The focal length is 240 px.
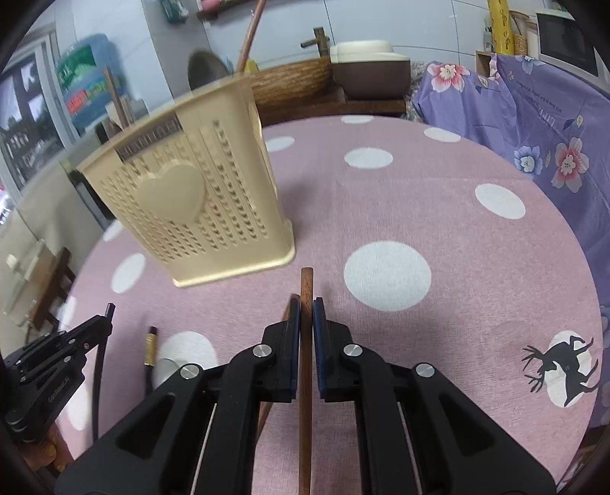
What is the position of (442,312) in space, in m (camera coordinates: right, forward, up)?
(0.099, 0.144, -0.048)

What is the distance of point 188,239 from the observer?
17.5 cm

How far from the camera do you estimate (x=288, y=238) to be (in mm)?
210

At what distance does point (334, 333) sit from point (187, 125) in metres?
0.134

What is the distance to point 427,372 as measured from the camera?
2.48 inches

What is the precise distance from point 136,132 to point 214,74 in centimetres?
7.2

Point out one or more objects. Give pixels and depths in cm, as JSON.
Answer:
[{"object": "brown chopstick", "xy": [305, 284], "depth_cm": 12.9}]

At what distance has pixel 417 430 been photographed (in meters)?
0.049

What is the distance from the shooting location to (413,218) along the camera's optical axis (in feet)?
0.700

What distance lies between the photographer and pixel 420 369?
6.5 cm

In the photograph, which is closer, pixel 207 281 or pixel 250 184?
pixel 250 184

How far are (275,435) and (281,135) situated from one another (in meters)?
0.492

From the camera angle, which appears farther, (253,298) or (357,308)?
(253,298)

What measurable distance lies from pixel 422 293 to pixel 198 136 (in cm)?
18.6

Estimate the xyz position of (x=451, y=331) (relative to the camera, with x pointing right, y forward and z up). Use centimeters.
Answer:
(10.1, 13.2, -6.0)

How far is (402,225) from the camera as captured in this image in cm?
21.0

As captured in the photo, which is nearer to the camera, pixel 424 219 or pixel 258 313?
pixel 258 313

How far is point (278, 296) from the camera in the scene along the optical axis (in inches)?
7.32
